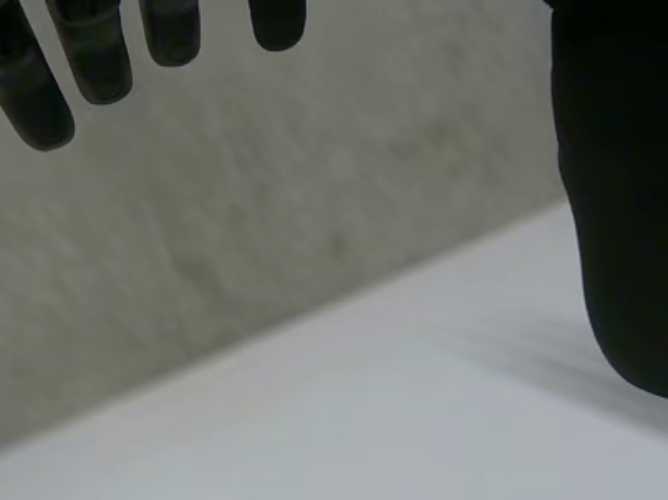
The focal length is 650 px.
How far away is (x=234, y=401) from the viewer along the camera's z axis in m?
0.65

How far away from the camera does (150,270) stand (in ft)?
2.32

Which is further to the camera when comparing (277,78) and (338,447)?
(277,78)

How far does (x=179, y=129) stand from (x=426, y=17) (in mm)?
352

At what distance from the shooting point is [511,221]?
95.4 centimetres

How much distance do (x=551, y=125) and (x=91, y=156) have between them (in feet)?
2.12

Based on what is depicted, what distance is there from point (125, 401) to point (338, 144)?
15.39 inches

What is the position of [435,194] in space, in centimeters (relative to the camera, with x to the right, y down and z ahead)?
(13.4, -7.3, 88.3)

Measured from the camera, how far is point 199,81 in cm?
71.0

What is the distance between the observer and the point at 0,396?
0.64 meters

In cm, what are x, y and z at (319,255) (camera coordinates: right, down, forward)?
(-1.9, 0.8, 80.7)

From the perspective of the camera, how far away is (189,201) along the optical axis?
2.362ft

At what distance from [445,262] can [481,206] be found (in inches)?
4.42

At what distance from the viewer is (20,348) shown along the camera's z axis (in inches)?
25.56

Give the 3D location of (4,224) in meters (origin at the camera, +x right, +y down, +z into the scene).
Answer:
(-0.328, -0.026, 0.629)

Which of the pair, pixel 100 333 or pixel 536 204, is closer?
pixel 100 333

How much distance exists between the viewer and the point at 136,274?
0.70 meters

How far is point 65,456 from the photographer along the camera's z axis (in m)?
0.62

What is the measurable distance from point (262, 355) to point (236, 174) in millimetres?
208

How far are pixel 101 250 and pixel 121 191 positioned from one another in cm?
6.7
